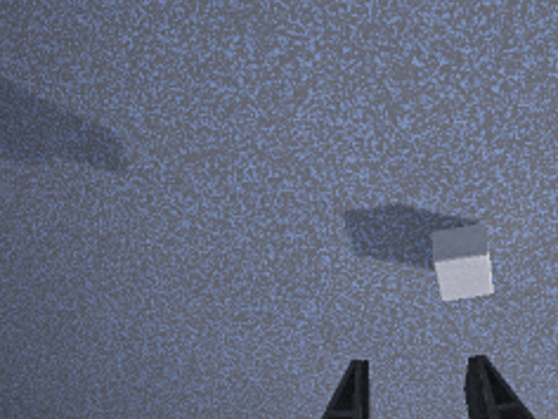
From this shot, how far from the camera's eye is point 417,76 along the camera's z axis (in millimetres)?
146

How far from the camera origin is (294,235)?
192 mm

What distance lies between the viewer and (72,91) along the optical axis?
18.6 cm

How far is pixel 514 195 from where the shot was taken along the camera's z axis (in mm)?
159

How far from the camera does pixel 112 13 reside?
0.163 meters

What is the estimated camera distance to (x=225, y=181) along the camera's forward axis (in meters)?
0.187

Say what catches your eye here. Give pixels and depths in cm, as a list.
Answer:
- cube (462, 261): 15.6 cm
